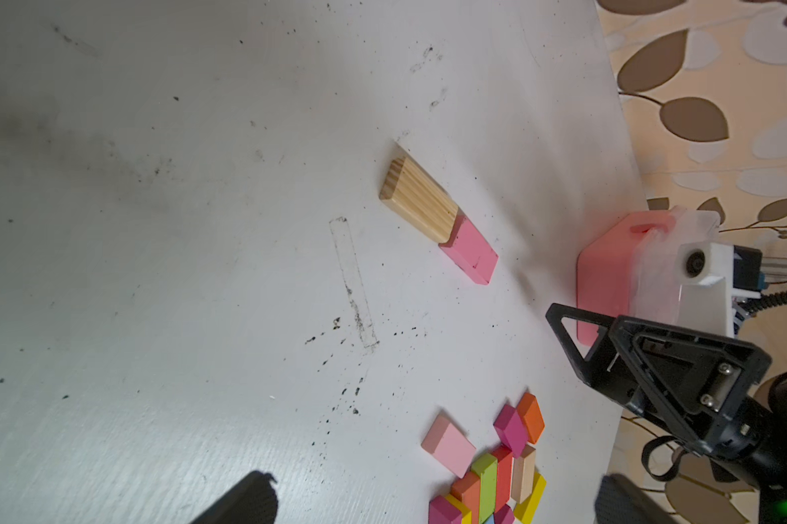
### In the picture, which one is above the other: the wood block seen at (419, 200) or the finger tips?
The wood block seen at (419, 200)

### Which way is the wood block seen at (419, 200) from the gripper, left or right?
Left

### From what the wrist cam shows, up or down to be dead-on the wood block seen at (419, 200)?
Up

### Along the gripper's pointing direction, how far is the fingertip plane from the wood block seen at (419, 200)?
17.1 centimeters

